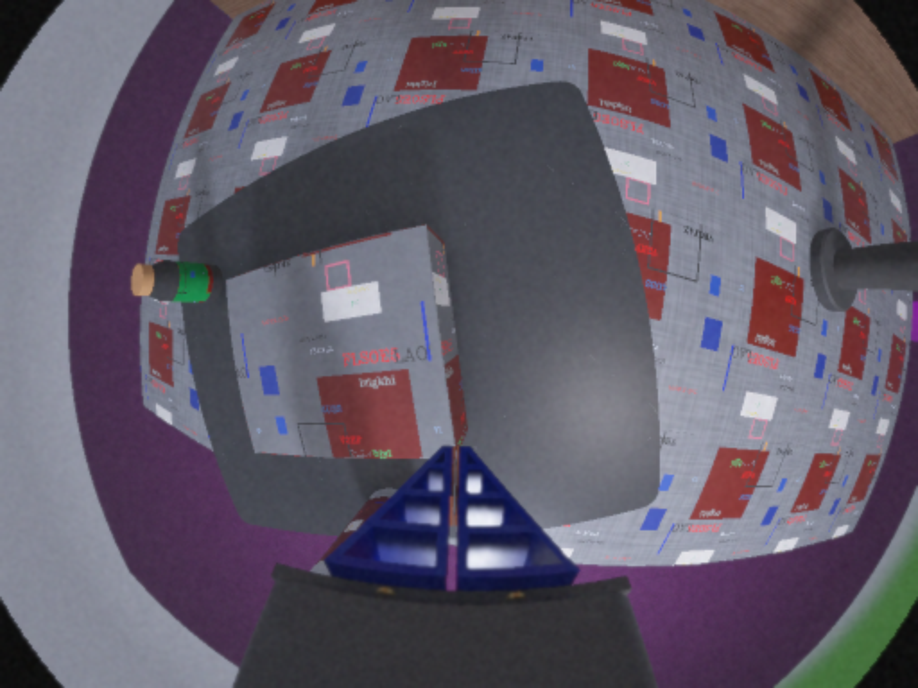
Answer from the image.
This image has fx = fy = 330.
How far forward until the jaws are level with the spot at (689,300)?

The spot at (689,300) is 4.3 inches ahead.

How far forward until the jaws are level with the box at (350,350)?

The box at (350,350) is 3.2 inches ahead.

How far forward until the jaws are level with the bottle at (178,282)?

The bottle at (178,282) is 4.6 inches ahead.

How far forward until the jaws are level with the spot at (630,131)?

The spot at (630,131) is 5.9 inches ahead.

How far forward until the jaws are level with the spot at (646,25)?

The spot at (646,25) is 7.2 inches ahead.

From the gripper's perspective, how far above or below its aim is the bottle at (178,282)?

It's 2.9 inches up.

